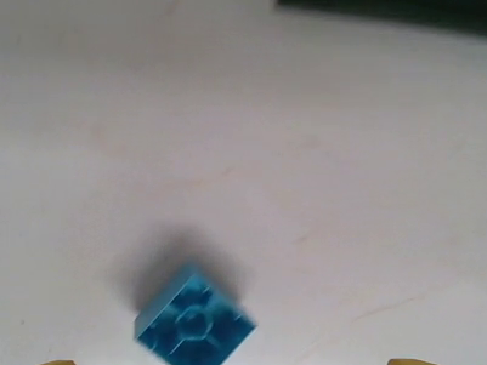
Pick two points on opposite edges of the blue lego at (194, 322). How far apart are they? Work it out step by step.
Physical span ≈ 3.4 cm
Opposite edges: (161, 359), (224, 290)
Span in the image = sqrt((224 - 161)^2 + (359 - 290)^2) = 93 px
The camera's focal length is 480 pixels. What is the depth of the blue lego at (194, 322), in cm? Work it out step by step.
Depth = focal length * physical span / span in the image = 480 * 3.4 / 93 = 17.5 cm
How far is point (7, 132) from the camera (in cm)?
17.3
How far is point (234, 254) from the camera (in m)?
0.195
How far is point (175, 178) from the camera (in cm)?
18.6
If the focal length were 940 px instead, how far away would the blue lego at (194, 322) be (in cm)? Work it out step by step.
Depth = focal length * physical span / span in the image = 940 * 3.4 / 93 = 34.4 cm
